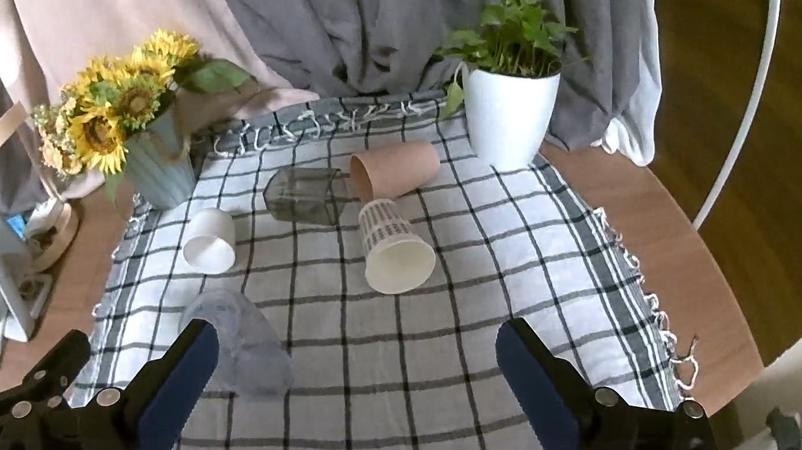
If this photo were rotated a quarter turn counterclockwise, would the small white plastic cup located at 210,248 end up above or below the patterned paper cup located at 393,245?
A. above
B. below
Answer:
B
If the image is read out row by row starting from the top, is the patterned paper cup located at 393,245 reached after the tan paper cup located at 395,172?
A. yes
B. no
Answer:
A
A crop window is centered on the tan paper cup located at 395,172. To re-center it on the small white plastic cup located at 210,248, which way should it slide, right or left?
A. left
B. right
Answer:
A
